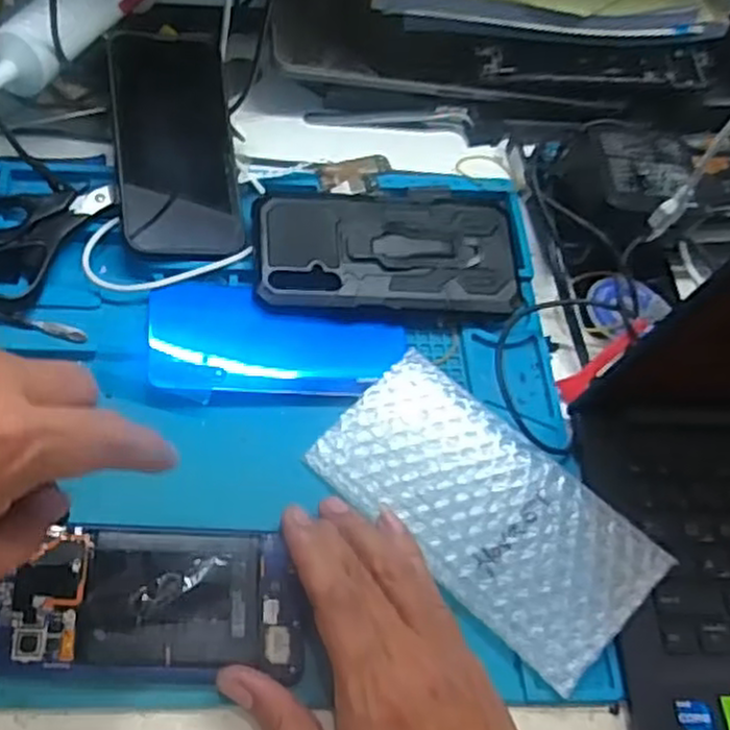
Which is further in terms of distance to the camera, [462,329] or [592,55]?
[592,55]

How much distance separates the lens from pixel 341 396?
0.42 metres

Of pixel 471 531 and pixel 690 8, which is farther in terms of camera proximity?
pixel 690 8

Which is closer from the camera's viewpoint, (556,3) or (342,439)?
(342,439)

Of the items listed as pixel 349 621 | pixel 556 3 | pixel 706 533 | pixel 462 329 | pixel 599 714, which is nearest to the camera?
pixel 349 621

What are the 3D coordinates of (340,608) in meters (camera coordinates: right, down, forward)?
(-0.012, 0.105, 0.321)

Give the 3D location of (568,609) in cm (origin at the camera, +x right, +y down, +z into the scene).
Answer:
(9.5, 12.1, 38.6)

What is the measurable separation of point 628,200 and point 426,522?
0.699ft

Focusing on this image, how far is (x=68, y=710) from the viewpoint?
323mm

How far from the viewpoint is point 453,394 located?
430mm

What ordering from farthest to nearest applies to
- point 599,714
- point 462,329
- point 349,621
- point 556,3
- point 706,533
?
point 556,3 > point 462,329 > point 706,533 > point 599,714 > point 349,621

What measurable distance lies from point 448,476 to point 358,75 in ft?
0.90

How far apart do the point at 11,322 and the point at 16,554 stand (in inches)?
7.65

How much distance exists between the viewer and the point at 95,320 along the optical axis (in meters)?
0.41

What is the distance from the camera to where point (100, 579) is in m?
0.34

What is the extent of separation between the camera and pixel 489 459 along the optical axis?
415 millimetres

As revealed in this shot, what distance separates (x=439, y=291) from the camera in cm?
45.6

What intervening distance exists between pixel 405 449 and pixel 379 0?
0.967ft

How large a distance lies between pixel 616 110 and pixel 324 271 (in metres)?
0.25

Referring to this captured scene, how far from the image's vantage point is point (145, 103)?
0.45m

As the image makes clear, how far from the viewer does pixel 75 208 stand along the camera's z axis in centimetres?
43.2

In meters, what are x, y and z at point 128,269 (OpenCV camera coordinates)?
(-0.144, -0.057, 0.439)

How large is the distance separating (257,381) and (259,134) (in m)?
0.19
